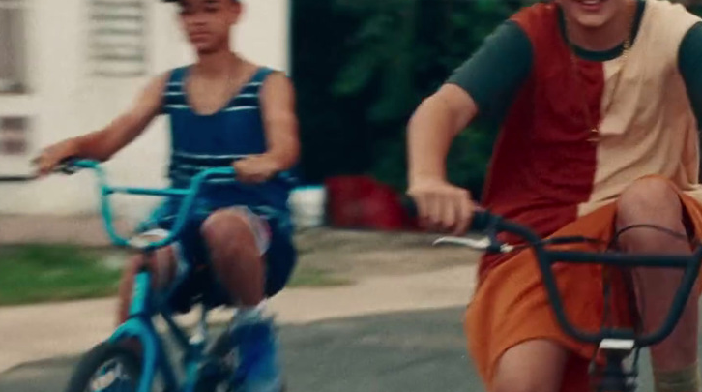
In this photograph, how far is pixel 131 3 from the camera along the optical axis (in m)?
19.2

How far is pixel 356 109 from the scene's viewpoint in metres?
22.9

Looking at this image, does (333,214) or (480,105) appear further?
(333,214)

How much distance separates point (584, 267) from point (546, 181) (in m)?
0.22

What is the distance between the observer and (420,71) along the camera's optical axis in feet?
72.5

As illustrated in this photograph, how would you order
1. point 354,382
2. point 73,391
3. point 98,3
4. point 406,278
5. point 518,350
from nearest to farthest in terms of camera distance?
point 518,350 → point 73,391 → point 354,382 → point 406,278 → point 98,3

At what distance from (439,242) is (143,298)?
216cm

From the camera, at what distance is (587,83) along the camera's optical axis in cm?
461

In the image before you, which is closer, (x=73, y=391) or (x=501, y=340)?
(x=501, y=340)

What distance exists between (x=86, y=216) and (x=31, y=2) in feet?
5.79

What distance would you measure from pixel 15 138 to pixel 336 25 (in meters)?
5.41

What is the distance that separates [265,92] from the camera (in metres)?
6.66

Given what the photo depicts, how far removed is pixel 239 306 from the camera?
6.74m

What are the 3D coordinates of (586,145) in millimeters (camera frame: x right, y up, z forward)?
(467, 100, 4647)

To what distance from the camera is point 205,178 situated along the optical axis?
6.42 metres

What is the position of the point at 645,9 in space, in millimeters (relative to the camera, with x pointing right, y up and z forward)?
(590, 374, 4694)

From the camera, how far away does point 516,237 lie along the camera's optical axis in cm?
454

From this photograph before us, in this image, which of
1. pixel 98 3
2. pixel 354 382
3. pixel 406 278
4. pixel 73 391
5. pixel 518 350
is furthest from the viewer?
pixel 98 3

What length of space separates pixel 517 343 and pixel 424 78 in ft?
58.7

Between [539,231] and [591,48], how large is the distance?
377 mm

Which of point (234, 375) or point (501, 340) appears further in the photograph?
point (234, 375)

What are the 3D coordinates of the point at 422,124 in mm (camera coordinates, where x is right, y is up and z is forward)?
(133, 134, 4393)

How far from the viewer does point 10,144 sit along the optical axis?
18.2 meters
